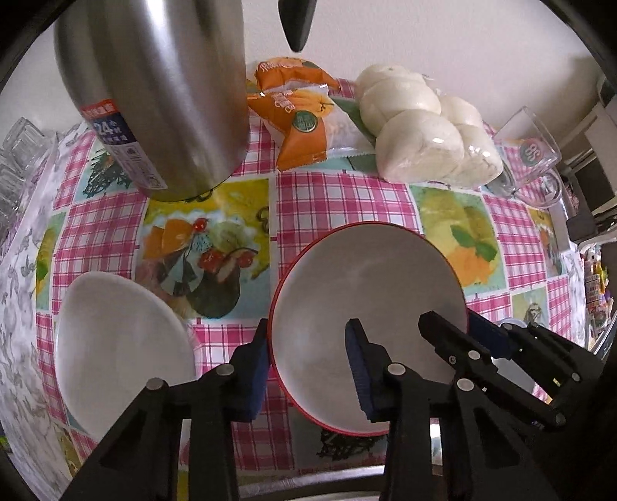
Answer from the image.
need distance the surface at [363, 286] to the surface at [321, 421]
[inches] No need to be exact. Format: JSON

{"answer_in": 3}

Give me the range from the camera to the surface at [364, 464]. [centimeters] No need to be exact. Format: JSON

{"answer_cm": 14}

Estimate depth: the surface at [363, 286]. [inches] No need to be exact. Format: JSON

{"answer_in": 5}

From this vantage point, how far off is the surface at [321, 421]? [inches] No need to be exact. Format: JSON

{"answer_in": 4}

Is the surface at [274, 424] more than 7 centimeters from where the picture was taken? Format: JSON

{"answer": true}

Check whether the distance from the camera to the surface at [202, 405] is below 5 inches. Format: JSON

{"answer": true}

